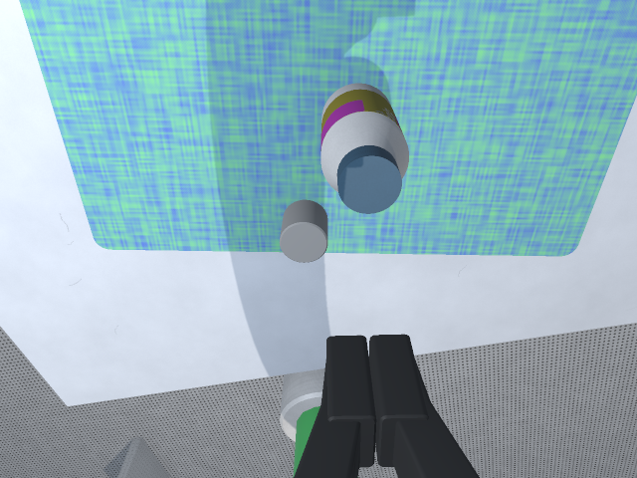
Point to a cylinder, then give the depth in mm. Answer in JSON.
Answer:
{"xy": [304, 231], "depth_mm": 299}

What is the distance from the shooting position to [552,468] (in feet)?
6.31

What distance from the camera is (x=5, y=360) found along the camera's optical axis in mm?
1597

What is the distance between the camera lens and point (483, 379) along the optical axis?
1621 mm

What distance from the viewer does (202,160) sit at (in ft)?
1.01

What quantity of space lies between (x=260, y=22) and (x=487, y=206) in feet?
0.65

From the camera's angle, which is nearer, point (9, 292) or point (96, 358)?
point (9, 292)

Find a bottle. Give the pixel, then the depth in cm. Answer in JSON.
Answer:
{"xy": [362, 148], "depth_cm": 20.9}

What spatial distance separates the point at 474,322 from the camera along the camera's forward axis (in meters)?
0.39

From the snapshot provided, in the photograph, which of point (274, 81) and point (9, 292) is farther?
point (9, 292)

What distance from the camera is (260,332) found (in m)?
0.40

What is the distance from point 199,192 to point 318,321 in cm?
15.2

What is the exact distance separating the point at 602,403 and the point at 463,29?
1885 mm

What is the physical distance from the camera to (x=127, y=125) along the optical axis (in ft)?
0.97

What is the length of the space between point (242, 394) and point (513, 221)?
153.9cm

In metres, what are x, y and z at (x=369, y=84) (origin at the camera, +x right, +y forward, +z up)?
(0.032, 0.279, 0.096)

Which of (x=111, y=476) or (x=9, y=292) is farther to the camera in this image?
(x=111, y=476)

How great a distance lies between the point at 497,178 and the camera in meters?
0.31

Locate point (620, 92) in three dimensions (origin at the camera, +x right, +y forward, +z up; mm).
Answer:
(189, 280, 92)
